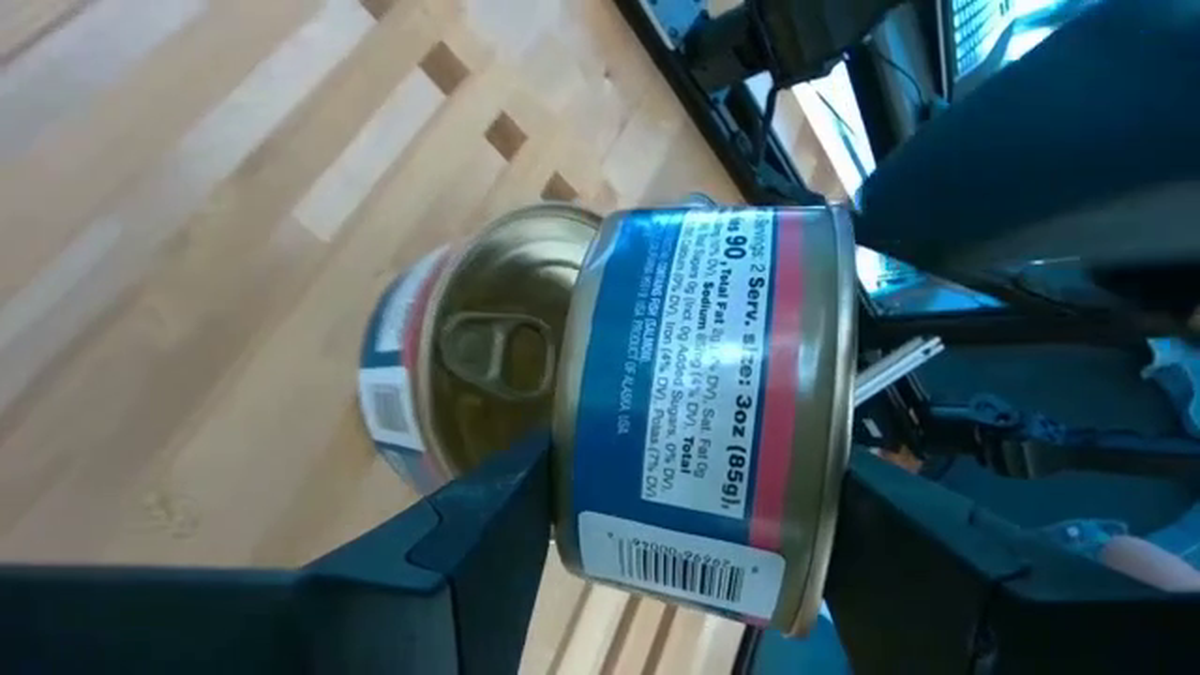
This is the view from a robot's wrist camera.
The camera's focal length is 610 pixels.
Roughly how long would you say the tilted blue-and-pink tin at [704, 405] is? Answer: My estimate is 63 millimetres.
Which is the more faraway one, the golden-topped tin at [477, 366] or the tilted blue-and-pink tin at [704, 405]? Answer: Looks like the golden-topped tin.
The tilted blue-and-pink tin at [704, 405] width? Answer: The tilted blue-and-pink tin at [704, 405]: about 42 millimetres.
